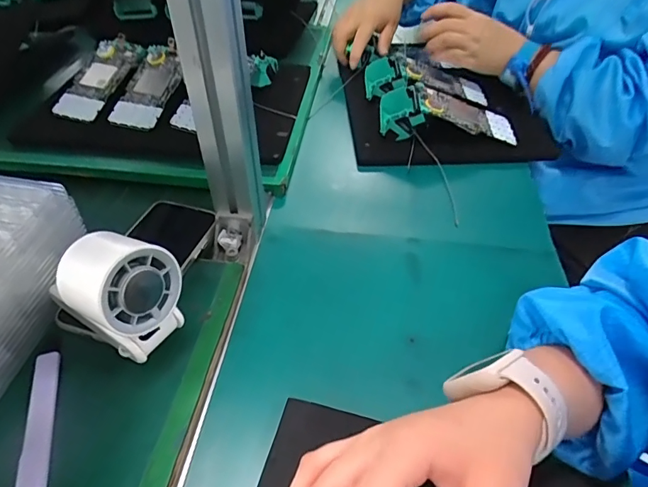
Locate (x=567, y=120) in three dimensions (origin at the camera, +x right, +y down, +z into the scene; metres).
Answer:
(0.310, -0.157, 0.578)

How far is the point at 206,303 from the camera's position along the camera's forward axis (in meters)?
0.387

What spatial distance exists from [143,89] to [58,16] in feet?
1.322

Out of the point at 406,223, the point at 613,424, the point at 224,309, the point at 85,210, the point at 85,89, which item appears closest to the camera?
the point at 613,424

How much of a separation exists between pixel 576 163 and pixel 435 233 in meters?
0.282

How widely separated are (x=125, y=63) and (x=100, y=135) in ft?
0.396

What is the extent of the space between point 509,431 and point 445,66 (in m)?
0.560

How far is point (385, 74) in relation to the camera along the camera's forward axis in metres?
0.607

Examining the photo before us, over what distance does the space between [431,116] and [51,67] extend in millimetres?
654

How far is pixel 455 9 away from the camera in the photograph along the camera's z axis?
1.883 ft

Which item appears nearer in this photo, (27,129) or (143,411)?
(143,411)

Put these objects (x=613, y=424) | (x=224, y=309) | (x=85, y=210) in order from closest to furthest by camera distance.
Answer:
(x=613, y=424) → (x=224, y=309) → (x=85, y=210)

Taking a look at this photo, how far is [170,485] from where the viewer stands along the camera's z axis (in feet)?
0.944

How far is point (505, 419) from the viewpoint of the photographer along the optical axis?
0.241 meters

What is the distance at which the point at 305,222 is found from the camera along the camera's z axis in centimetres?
49.1

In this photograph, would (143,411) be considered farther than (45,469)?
Yes

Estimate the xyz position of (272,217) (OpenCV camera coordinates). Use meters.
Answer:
(-0.055, -0.028, 0.482)

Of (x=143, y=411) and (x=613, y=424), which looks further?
(x=143, y=411)

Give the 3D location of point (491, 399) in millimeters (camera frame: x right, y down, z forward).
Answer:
(93, 87, 252)

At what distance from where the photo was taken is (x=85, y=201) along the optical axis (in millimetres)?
524

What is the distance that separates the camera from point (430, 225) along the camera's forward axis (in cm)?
47.3

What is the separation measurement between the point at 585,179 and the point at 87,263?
61.4cm

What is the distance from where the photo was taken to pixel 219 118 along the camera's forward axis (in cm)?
35.8
